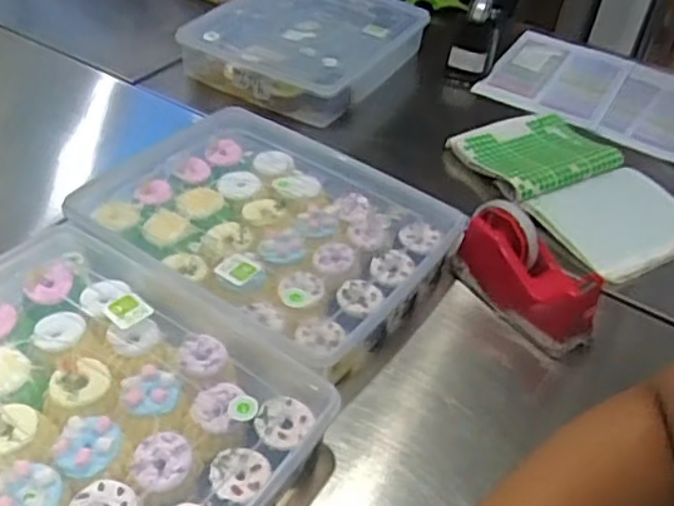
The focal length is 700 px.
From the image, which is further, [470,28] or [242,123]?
[470,28]

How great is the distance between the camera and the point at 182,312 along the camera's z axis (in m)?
0.677

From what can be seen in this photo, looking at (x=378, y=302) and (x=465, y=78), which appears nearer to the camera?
(x=378, y=302)

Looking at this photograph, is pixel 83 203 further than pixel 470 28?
No

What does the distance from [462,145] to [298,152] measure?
0.272 meters

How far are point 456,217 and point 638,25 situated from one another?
2159 millimetres

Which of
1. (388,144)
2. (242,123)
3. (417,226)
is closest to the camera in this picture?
(417,226)

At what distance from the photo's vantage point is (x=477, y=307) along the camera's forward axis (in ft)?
2.591

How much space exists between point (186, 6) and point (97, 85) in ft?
1.299

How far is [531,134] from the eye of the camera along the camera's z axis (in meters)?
1.074

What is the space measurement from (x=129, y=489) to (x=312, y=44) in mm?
767

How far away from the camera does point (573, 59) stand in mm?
1369

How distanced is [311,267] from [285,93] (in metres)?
0.393

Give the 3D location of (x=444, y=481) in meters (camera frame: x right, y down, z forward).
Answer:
(0.095, 0.203, 0.622)

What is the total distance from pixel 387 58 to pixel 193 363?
736 millimetres

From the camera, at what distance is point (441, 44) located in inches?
48.57

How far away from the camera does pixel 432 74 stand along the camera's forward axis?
4.028ft

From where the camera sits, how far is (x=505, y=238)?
0.756 m

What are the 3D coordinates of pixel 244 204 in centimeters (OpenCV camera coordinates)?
(-10.7, -5.6, 81.5)

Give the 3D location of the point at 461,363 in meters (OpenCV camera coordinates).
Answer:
(0.131, 0.117, 0.740)

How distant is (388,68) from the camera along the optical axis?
46.56 inches

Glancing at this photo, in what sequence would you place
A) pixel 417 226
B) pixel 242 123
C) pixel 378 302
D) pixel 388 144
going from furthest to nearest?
1. pixel 388 144
2. pixel 242 123
3. pixel 417 226
4. pixel 378 302

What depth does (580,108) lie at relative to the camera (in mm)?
1207
